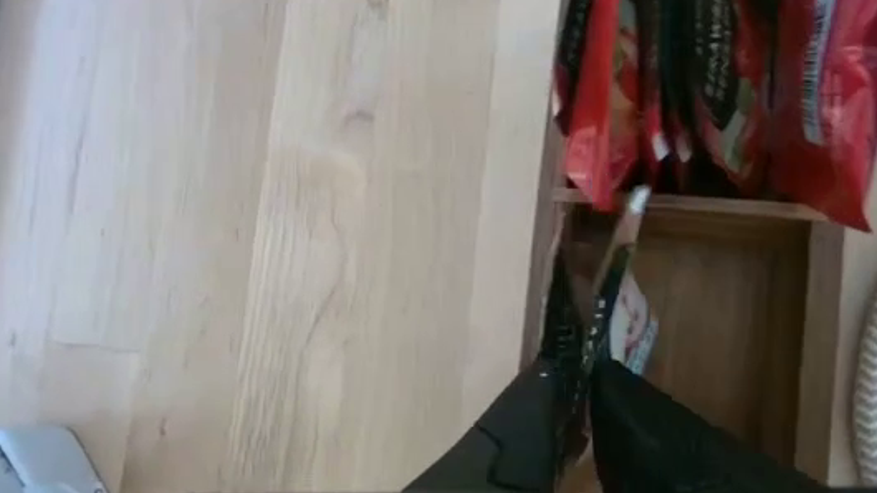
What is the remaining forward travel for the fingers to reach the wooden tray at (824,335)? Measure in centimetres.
approx. 5.8 centimetres
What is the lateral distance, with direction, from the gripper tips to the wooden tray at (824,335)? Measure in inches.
right: 3.5 inches
